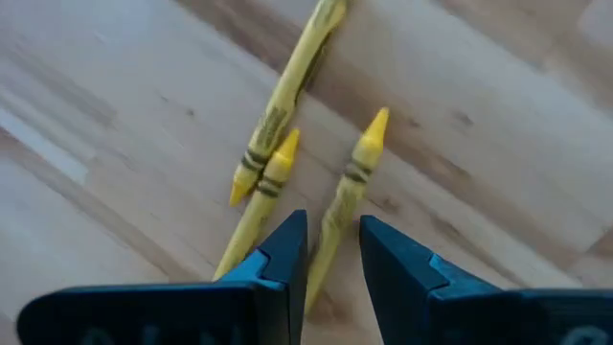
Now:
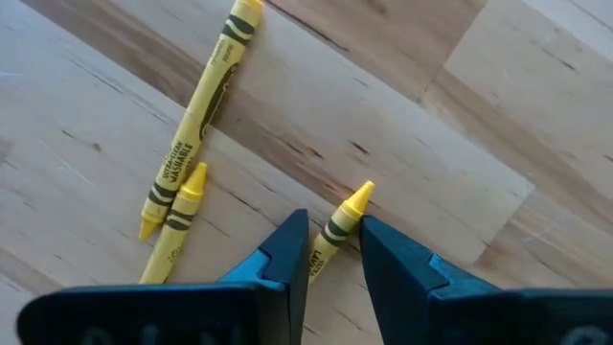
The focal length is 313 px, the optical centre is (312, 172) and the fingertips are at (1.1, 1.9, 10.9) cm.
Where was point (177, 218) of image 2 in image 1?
[268, 185]
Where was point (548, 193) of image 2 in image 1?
out of view
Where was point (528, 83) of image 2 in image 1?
out of view
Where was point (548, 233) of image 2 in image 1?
out of view
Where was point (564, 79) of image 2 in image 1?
out of view
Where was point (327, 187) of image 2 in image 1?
[421, 157]
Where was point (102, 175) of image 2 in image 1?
[198, 141]
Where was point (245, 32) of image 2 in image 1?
out of view
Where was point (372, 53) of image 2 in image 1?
[487, 15]
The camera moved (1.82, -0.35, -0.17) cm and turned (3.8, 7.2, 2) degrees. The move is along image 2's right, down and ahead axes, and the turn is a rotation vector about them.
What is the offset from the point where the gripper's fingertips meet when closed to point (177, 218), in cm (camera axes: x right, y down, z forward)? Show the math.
Match in image 1: (268, 185)
Lens distortion: small
Corrected for the turn = (268, 185) rotated by (-3.8, -7.2, -2) degrees = (227, 209)
Parallax in x = 227 - 177 = 50 px
Pixels from centre = 227 - 312 = -85 px
Depth = (focal length * move right - pixels from centre * move ahead) / parallax = (313 * 1.82 - (-85) * (-0.17)) / 50 = (569.66 - 14.45) / 50 = 555.21 / 50 = 11.1 cm
Right of the camera = (x - centre x) * depth / focal length = (177 - 312) * 11.1 / 313 = -4.8 cm
Down from the camera = (y - centre y) * depth / focal length = (218 - 172) * 11.1 / 313 = 1.6 cm
From the fingertips = (right, down, depth) - fingertips = (-4.8, 1.6, 11.1) - (1.1, 1.9, 10.9) = (-5.9, -0.3, 0.2) cm
Between the fingers? no
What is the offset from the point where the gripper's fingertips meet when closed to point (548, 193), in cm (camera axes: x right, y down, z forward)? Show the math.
Match in image 1: out of view, so can't triangulate
Depth by eye ~ 10.3 cm
Right of the camera = (x - centre x) * depth / focal length = (548 - 312) * 10.3 / 313 = 7.8 cm
Down from the camera = (y - centre y) * depth / focal length = (193 - 172) * 10.3 / 313 = 0.7 cm
From the fingertips = (right, down, depth) - fingertips = (7.8, 0.7, 10.3) - (1.1, 1.9, 10.9) = (6.7, -1.2, -0.6) cm
Between the fingers? no
